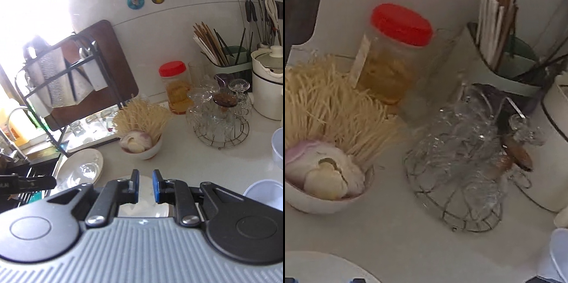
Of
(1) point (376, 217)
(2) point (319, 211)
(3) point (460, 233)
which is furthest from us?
(3) point (460, 233)

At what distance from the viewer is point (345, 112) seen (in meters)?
0.440

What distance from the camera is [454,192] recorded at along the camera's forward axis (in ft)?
1.799

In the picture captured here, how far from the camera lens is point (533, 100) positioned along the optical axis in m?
0.723

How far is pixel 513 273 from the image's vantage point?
0.541m

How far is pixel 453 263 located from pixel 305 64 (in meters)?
0.300

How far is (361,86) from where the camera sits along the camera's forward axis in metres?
0.605

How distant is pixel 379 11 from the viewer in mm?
563

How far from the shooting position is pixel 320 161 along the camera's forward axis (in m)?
0.382

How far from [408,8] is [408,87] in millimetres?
127

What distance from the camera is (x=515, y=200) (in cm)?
67.3

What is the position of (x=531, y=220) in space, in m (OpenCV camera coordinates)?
(0.178, 0.123, 0.655)

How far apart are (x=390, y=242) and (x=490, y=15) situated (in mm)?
356

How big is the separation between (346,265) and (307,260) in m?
0.037

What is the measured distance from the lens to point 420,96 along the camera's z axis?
668mm

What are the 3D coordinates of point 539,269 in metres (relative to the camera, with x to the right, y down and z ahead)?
(0.176, 0.182, 0.572)

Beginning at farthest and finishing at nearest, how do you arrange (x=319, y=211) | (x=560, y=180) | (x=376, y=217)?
1. (x=560, y=180)
2. (x=376, y=217)
3. (x=319, y=211)

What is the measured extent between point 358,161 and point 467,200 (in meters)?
0.193

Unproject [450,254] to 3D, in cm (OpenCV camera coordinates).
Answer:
(3.4, 14.2, 50.8)

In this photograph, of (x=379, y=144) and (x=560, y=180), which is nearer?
(x=379, y=144)

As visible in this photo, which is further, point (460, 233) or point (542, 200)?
point (542, 200)

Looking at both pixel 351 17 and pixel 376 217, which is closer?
pixel 376 217

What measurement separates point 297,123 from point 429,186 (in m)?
0.221
